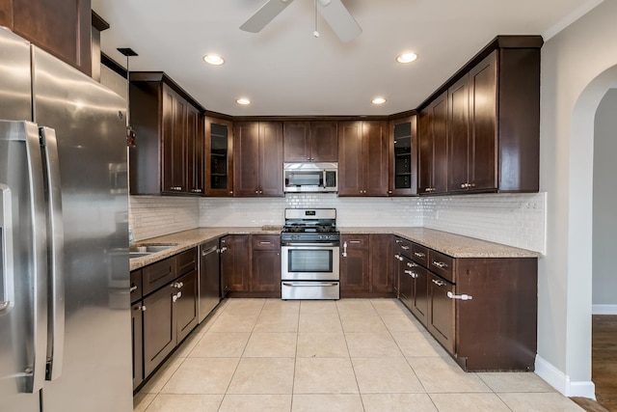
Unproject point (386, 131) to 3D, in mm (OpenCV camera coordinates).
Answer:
(1084, -1037, 4105)

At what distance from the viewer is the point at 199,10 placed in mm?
1805

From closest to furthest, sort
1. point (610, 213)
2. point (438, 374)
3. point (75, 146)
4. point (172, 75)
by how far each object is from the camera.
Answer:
point (75, 146) < point (438, 374) < point (172, 75) < point (610, 213)

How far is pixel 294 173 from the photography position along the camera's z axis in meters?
4.09

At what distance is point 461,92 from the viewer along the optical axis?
270cm

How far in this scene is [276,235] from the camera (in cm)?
391

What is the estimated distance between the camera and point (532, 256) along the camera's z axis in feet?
7.20

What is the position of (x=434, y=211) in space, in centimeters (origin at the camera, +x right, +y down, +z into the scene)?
(175, 8, 409)

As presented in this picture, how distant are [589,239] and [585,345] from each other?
72cm

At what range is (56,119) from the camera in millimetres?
1019

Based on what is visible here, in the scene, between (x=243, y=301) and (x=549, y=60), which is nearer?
(x=549, y=60)

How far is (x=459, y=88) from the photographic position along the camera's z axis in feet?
8.95

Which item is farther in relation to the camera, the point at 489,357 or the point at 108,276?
the point at 489,357

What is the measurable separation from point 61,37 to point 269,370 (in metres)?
2.39

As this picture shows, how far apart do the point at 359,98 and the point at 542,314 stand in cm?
262

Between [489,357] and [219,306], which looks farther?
[219,306]

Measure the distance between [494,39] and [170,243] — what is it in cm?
315

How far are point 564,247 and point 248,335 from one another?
106 inches

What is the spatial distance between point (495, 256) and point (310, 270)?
220 cm

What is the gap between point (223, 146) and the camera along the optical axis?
4.04m

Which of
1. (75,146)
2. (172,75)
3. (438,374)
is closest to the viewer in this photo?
(75,146)

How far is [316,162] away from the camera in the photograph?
4090mm

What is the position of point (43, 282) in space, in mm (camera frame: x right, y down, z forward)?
(-811, 233, 900)
